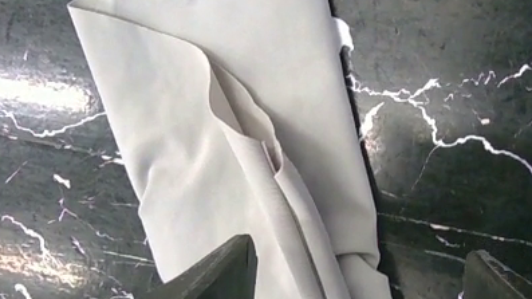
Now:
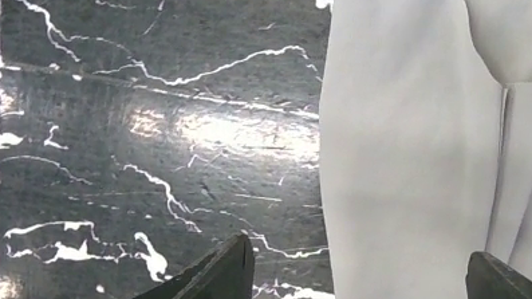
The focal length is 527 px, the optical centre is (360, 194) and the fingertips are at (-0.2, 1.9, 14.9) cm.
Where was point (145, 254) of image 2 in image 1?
out of view
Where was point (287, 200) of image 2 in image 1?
[152, 260]
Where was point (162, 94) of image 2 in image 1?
[32, 146]
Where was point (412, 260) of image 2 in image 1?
out of view
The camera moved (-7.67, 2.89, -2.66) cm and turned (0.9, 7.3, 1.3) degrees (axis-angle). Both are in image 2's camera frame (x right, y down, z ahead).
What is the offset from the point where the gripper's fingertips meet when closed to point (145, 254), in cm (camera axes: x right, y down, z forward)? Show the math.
In image 1: out of view, so can't triangulate
Estimated depth: about 23.1 cm
Right of the camera = (x - centre x) * depth / focal length = (145 - 360) * 23.1 / 527 = -9.4 cm
Down from the camera = (y - centre y) * depth / focal length = (254 - 194) * 23.1 / 527 = 2.6 cm
From the fingertips = (right, down, depth) - fingertips = (-9.4, 2.6, 23.1) - (-0.2, 1.9, 14.9) = (-9.2, 0.7, 8.2) cm
Between the fingers? no
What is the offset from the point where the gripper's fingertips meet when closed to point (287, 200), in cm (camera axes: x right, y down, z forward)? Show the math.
In image 1: (152, 260)
Lens distortion: small
With the camera's turn undone = (152, 260) rotated by (-0.9, -7.3, -1.3) degrees = (71, 279)
Parallax in x = 71 - 287 = -216 px
Pixels from centre = 71 - 360 = -289 px
Depth = (focal length * move right - pixels from centre * move ahead) / parallax = (527 * (-7.67) - (-289) * (-2.66)) / (-216) = (-4042.09 - 768.74) / (-216) = -4810.83 / (-216) = 22.3 cm
Right of the camera = (x - centre x) * depth / focal length = (287 - 360) * 22.3 / 527 = -3.1 cm
Down from the camera = (y - centre y) * depth / focal length = (200 - 194) * 22.3 / 527 = 0.3 cm
From the fingertips = (right, down, depth) - fingertips = (-3.1, 0.3, 22.3) - (-0.2, 1.9, 14.9) = (-2.9, -1.6, 7.4) cm
Between the fingers? no
